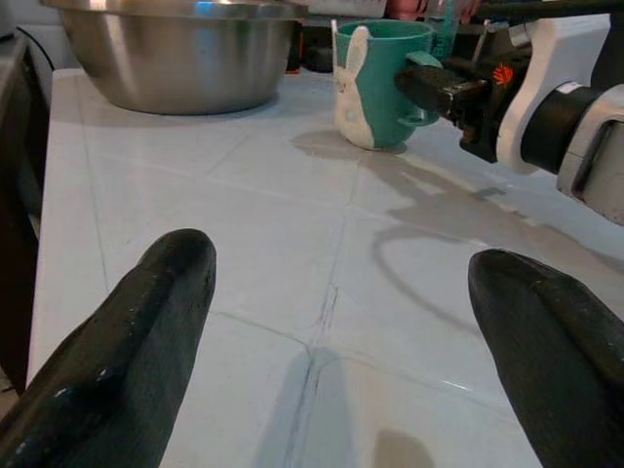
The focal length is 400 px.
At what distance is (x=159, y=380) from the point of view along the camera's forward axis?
68 millimetres

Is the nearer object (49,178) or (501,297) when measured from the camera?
(501,297)

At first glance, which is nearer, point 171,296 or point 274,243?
point 171,296

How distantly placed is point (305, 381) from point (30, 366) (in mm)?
98

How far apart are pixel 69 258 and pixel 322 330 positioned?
0.423ft

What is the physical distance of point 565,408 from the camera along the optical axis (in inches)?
2.59

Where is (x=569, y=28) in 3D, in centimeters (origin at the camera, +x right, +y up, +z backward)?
(12.1, 9.8, -19.0)

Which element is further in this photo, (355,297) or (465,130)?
(465,130)

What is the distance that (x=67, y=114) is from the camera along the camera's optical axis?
15.32 inches

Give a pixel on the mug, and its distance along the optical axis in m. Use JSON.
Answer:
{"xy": [376, 82], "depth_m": 0.308}

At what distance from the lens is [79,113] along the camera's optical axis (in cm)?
39.4

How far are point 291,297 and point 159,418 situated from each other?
0.111 meters

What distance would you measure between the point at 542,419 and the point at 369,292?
11.8 centimetres

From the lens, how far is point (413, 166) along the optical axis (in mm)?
327

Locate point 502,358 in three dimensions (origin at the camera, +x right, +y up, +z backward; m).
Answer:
(0.039, -0.027, -0.084)

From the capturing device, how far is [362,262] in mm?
207

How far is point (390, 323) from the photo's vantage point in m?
0.171

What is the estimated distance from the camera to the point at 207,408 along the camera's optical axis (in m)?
0.130
